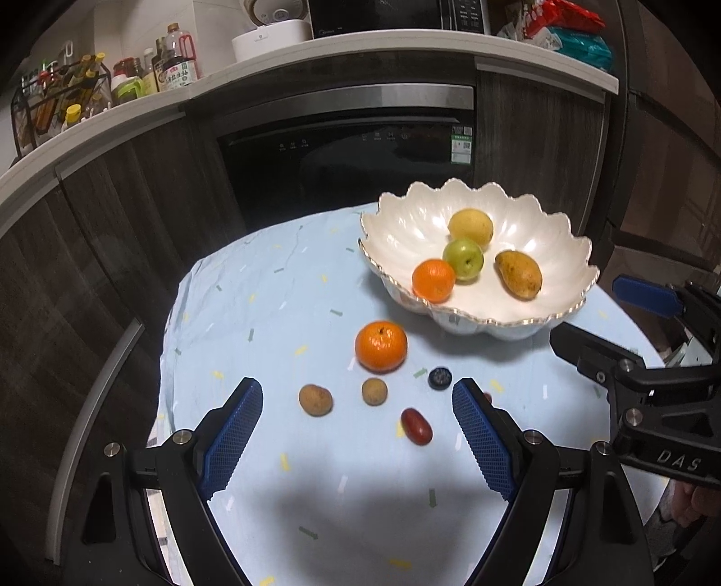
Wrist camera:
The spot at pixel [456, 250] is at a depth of 284 mm.
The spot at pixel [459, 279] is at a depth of 296 mm.
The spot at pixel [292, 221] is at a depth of 466 mm.
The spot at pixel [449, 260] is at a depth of 289 mm.
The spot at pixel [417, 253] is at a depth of 355 mm.
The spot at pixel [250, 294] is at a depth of 338 mm.
